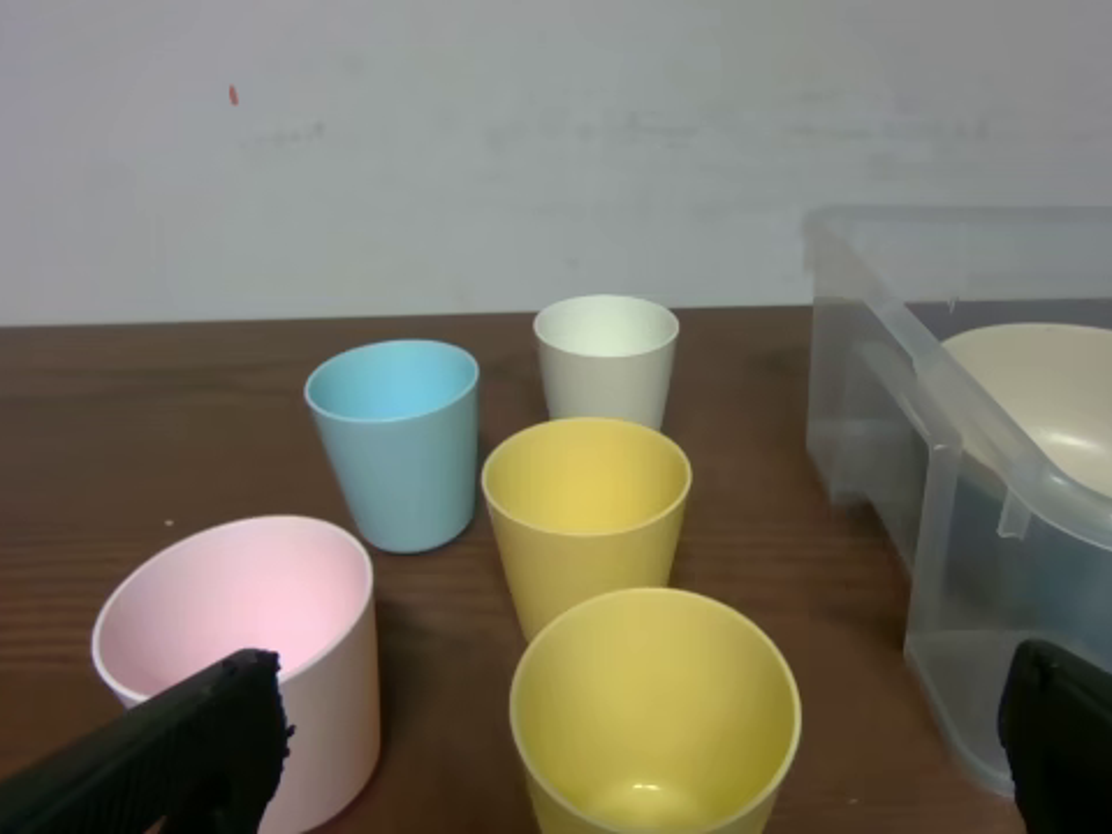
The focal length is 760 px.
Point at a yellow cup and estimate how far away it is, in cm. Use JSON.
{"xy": [584, 478], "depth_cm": 31.8}
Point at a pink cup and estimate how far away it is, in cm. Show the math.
Pixel: (265, 582)
Opposite edges: (165, 551), (377, 752)
Size in pixels = sqrt((377 - 165)^2 + (752 - 551)^2) = 292 px
Physical size: about 9.6 cm
Depth = focal length * physical size / size in pixels = 760 * 9.6 / 292 = 25.0 cm
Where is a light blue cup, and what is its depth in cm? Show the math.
Pixel: (394, 392)
Opposite edges: (392, 341), (392, 550)
Size in pixels = 550 - 341 = 209 px
Physical size: about 9.9 cm
Depth = focal length * physical size / size in pixels = 760 * 9.9 / 209 = 36.0 cm
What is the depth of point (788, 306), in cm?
62.3
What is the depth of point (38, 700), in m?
0.285
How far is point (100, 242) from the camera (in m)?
0.543
